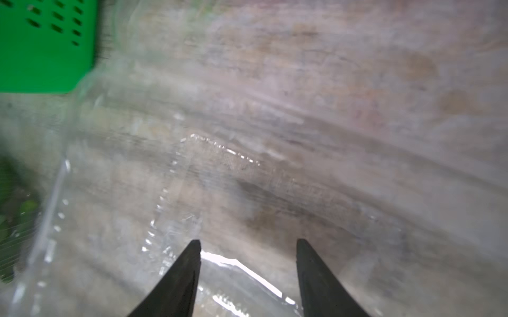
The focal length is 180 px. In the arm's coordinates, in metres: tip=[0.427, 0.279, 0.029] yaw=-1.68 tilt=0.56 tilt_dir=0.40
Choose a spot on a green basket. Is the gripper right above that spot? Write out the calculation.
Green basket: at (46, 29)
Spot straight below the gripper: (256, 238)
Gap right in the picture ≈ -0.139 m
Gap up in the picture ≈ 0.128 m
Picture right, in the arm's axes = (cos(yaw), sin(yaw)) = (cos(-1.68), sin(-1.68)) = (-0.109, -0.994)
Picture up, in the arm's axes = (-sin(yaw), cos(yaw)) = (0.994, -0.109)
Move = gap right × picture right + gap up × picture up = -0.139 × (-0.109, -0.994) + 0.128 × (0.994, -0.109) = (0.142, 0.124) m
Goal = tip + move = (0.427, 0.279) + (0.142, 0.124) = (0.569, 0.403) m
Length of the move = √(0.142² + 0.124²) = 0.189 m
Lined up (within 0.02 m)? 0.189 ≥ 0.02, so no
